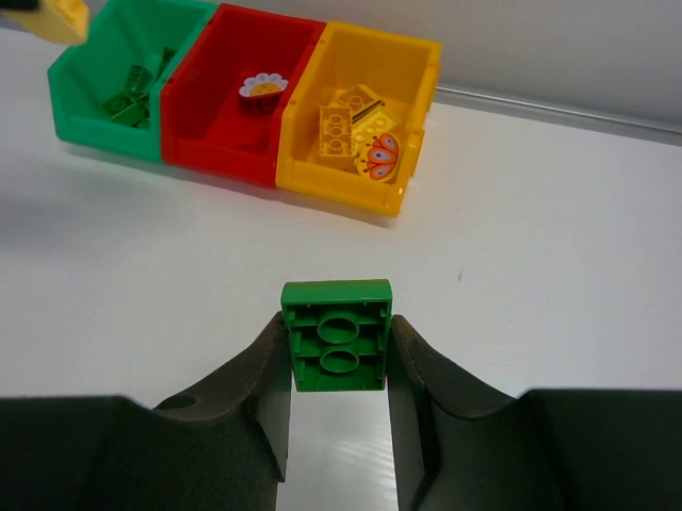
[INFO] the green lego near (338, 332) ↔ the yellow container near (336, 186) distance (centimetres): 27
[INFO] the green container near (101, 133)–the red container near (218, 160) distance (centimetres): 13
[INFO] range to the red container near (218, 160) (centimetres): 40
[INFO] distance camera to the green container near (101, 133) (centimetres): 42
[INFO] measured distance the surface at (372, 254) to the surface at (218, 223) (centimetres): 15
[INFO] foreground pick, the green lego near (338, 332) vs the surface at (126, 284): green lego near (338, 332)
[INFO] farther from camera (the surface at (39, 47) vs the surface at (218, 223)): surface at (39, 47)
[INFO] more distant: the yellow container near (336, 186) or the surface at (280, 75): surface at (280, 75)
